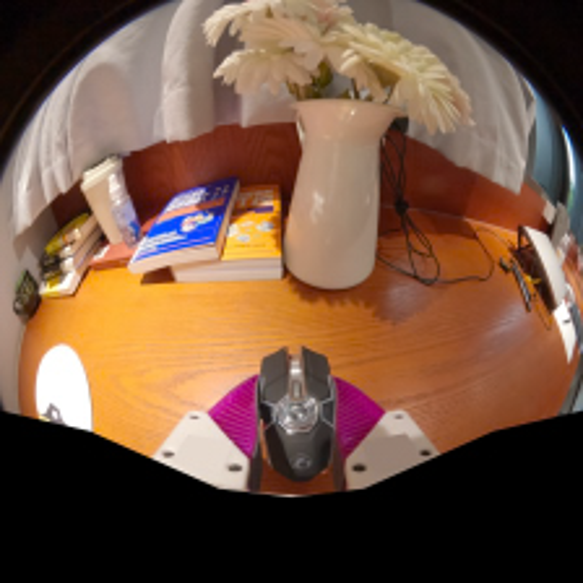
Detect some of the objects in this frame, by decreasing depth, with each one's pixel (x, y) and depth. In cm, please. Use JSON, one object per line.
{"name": "yellow book", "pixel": [253, 232], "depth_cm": 30.5}
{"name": "blue book", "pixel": [193, 227], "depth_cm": 28.5}
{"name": "clear plastic bottle", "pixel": [123, 212], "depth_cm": 26.8}
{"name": "white ceramic vase", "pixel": [331, 225], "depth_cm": 23.1}

